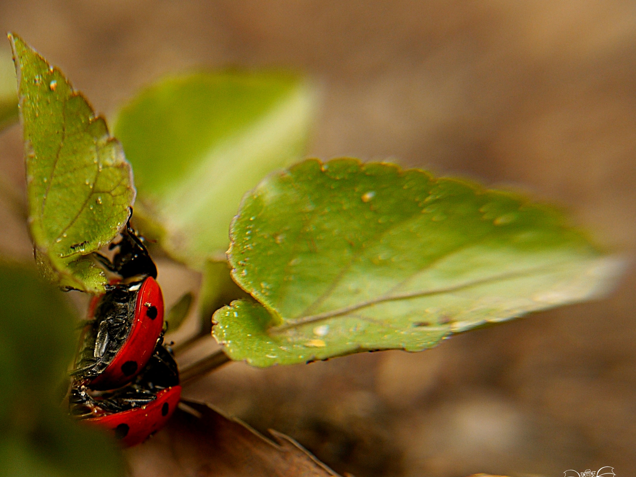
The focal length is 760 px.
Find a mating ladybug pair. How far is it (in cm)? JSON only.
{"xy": [125, 350], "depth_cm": 3.8}
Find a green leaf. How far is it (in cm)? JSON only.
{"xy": [392, 262], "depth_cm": 3.7}
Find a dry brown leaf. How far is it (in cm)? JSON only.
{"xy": [219, 463], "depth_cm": 3.8}
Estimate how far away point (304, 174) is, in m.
0.036
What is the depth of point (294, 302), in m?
0.037
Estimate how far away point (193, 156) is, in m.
0.051
